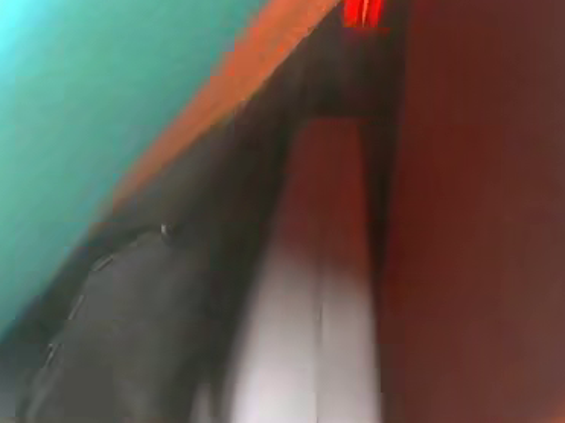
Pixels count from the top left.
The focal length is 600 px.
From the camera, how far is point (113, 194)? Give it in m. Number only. 0.070
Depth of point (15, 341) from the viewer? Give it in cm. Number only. 6.0
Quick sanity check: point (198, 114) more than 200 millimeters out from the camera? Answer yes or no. no
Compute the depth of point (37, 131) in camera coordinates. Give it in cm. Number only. 6.1
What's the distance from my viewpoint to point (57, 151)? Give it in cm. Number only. 6.3
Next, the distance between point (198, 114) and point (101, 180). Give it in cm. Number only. 1.4
